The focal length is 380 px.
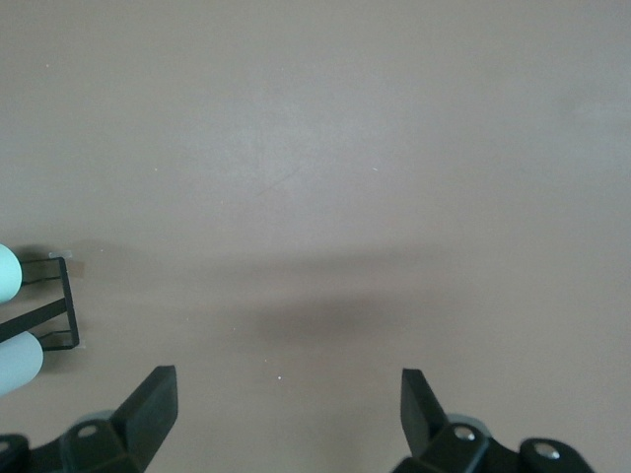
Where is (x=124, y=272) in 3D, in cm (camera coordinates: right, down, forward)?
(-27.5, 4.9, 53.9)

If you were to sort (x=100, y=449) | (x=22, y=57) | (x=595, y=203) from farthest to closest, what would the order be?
1. (x=595, y=203)
2. (x=22, y=57)
3. (x=100, y=449)

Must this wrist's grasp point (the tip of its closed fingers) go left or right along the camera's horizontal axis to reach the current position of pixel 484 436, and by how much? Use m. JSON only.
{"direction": "right", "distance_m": 0.056}

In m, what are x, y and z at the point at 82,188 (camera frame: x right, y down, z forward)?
(-0.326, -0.068, 0.523)

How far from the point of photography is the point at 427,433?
11.5 centimetres

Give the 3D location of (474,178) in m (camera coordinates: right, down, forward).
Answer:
(0.225, -0.085, 0.546)

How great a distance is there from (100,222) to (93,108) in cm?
15.4

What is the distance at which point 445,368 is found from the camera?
1.894 feet

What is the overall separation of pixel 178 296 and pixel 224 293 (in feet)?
0.213

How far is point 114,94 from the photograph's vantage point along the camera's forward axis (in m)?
0.511

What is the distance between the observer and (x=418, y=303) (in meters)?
0.564

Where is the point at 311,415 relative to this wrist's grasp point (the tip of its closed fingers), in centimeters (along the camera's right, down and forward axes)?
(0.0, 20.9, 41.2)

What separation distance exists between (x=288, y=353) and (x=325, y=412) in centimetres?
11.0

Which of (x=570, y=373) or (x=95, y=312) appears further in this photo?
(x=570, y=373)

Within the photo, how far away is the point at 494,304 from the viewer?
569 millimetres

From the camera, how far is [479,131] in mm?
539

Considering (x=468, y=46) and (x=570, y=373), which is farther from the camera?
(x=570, y=373)

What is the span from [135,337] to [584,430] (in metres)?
0.707

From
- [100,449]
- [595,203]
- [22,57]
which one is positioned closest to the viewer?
[100,449]

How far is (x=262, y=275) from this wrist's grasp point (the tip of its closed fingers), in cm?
39.1

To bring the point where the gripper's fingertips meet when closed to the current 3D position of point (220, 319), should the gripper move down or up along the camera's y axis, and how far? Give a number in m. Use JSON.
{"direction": "down", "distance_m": 0.059}

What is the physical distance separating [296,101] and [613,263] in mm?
529

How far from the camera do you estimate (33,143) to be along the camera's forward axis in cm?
51.3

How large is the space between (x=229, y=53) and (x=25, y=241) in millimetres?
386

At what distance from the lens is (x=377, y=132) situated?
0.532 m

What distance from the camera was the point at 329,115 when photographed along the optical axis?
0.527 meters

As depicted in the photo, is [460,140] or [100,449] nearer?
[100,449]
